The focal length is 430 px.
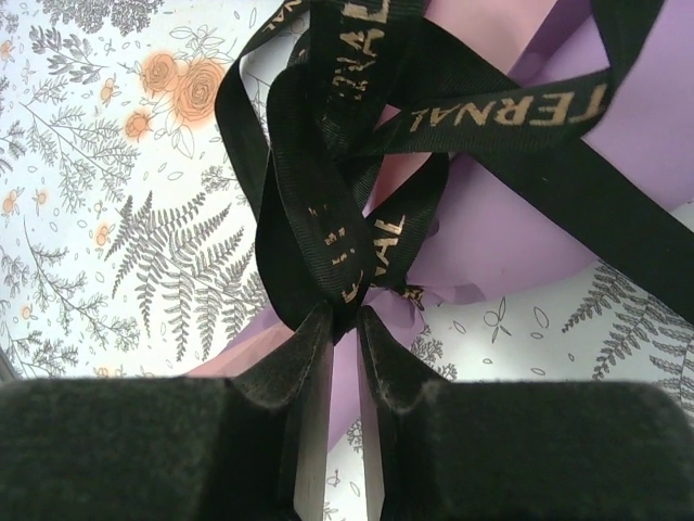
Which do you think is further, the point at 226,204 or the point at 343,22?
the point at 226,204

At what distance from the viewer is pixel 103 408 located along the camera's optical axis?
3.3 cm

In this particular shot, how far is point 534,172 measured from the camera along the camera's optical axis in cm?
13.8

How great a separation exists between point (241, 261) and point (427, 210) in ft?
0.474

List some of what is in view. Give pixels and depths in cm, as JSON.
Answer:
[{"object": "purple paper", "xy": [531, 217], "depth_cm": 14.9}]

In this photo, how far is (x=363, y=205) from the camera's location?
0.154 metres

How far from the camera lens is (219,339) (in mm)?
253

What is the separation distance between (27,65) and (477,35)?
1.254 ft

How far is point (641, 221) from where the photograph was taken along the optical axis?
139mm

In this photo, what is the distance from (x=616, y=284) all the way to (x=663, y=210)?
4.9 cm

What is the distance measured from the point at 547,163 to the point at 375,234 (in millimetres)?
60

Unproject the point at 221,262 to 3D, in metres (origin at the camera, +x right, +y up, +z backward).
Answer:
(-0.077, -0.002, -0.258)

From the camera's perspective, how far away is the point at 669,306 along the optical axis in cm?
15.4

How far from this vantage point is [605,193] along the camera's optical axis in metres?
0.137

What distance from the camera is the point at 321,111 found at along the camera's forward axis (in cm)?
13.2

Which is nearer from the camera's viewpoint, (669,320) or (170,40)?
(669,320)

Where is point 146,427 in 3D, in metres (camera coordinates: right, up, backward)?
(-0.015, -0.013, -0.032)

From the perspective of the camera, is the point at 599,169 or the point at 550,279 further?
the point at 550,279
